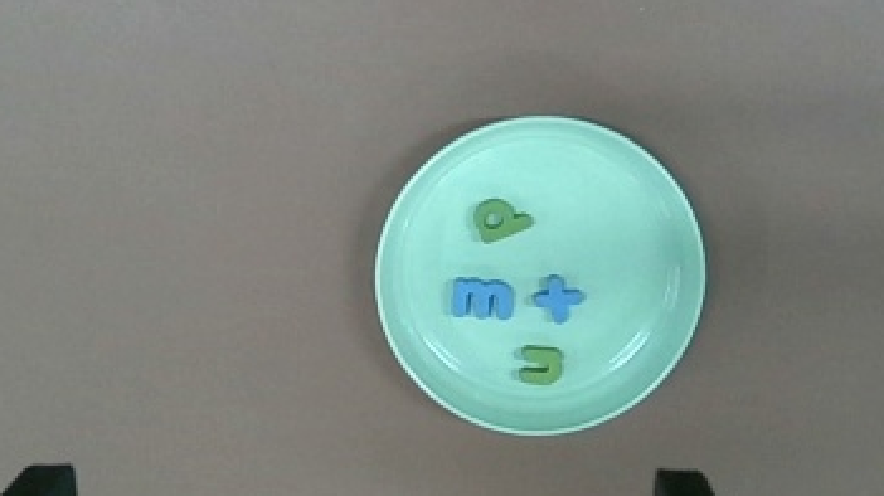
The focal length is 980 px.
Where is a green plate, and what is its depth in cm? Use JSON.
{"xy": [537, 270], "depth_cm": 61.3}
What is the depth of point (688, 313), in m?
0.597
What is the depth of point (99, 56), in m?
0.595
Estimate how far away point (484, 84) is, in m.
0.601
